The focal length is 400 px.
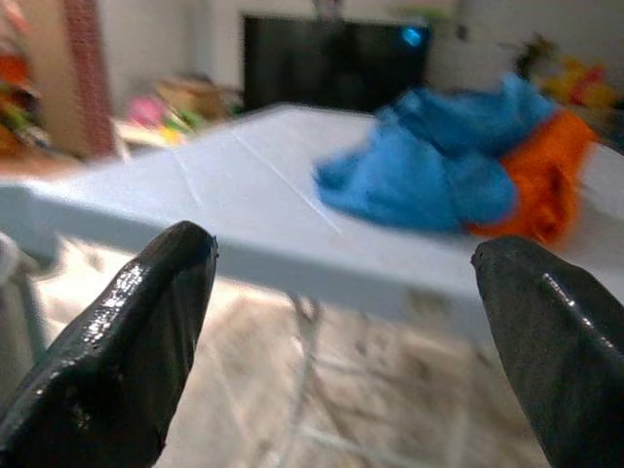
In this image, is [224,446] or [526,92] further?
[224,446]

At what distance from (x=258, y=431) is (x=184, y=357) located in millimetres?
946

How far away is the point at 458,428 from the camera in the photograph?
0.95 meters

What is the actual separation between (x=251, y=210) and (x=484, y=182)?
0.19 m

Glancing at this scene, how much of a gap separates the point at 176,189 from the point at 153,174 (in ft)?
0.17

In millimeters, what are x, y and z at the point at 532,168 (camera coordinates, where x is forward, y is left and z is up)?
(324, -182, 52)

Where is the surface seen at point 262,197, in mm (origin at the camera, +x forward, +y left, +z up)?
(378, 47, 32)

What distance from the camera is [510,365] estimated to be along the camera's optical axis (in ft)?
0.28

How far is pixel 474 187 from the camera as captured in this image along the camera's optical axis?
310 mm

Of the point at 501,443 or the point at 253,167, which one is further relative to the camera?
the point at 501,443

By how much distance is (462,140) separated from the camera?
337mm

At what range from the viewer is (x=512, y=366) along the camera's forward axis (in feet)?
0.28

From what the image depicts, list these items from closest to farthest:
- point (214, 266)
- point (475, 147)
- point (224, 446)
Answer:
point (214, 266) → point (475, 147) → point (224, 446)

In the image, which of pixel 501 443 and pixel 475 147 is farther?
pixel 501 443

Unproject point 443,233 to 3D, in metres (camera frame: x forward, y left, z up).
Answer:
(0.325, -0.108, -0.002)

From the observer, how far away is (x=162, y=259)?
75mm

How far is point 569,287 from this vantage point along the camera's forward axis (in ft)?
0.23

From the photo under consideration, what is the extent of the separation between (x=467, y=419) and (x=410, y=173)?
879 millimetres

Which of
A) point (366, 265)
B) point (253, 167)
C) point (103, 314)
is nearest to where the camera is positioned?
point (103, 314)

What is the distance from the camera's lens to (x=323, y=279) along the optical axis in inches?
11.31

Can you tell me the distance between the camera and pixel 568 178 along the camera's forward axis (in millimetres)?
315

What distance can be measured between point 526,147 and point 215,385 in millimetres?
934
